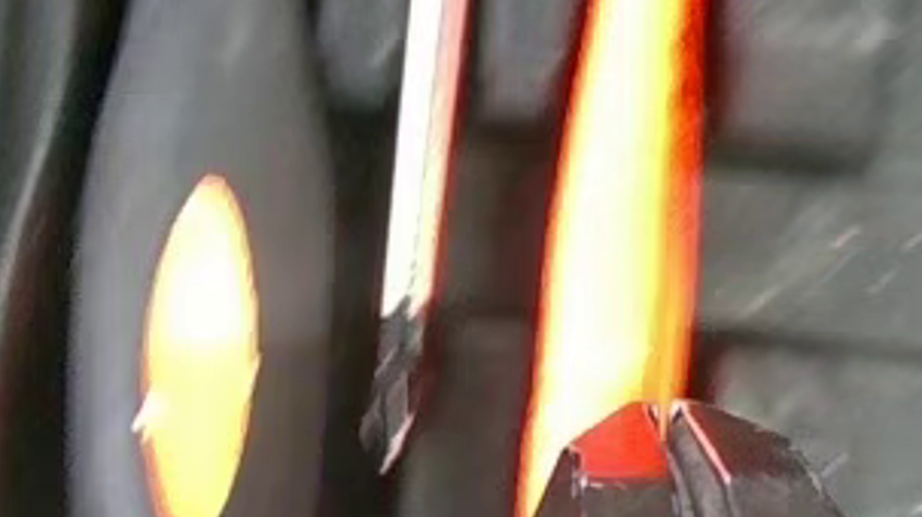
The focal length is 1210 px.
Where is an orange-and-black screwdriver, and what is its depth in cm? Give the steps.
Pixel: (193, 351)
Opposite edges: (88, 162), (325, 173)
Apparent size = √((325 - 88)² + (173 - 162)²) = 237 px
Physical size ≈ 2.1 cm
Depth = focal length × physical size / apparent size = 1210 × 2.1 / 237 = 10.7 cm
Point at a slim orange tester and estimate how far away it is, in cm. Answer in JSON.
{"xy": [619, 165], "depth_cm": 11.0}
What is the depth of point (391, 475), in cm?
11.4
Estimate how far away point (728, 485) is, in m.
0.08
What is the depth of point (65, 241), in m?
0.11
